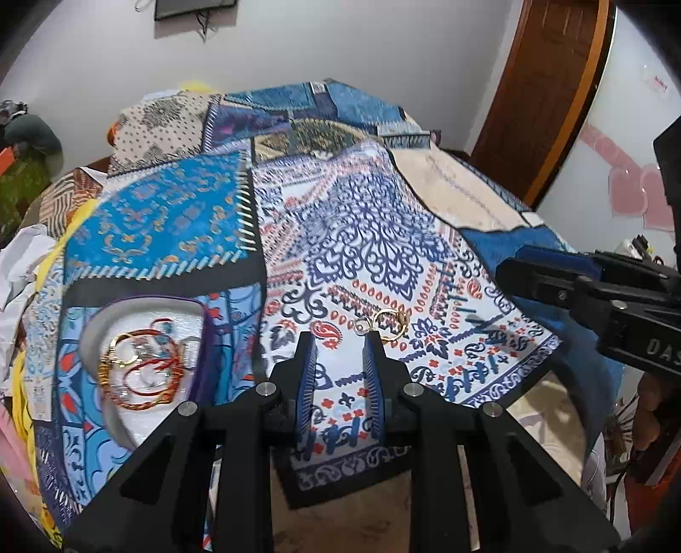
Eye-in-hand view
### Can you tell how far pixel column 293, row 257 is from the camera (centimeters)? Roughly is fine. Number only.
18

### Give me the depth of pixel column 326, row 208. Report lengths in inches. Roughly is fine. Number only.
8

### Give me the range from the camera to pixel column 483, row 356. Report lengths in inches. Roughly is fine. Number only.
5

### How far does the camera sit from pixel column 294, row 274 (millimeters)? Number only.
157

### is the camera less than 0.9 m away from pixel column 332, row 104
Yes.

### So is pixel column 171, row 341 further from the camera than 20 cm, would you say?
No.

